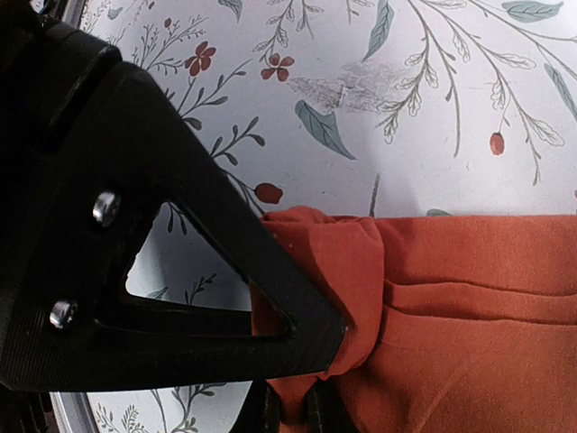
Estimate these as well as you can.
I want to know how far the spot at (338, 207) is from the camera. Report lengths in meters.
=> 0.104 m.
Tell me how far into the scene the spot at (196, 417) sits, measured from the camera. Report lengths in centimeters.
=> 11.4 cm.
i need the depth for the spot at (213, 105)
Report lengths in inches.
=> 5.1 in.
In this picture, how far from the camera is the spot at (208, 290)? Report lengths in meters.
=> 0.118 m.
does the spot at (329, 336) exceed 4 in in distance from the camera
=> No.
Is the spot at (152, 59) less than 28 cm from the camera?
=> Yes.
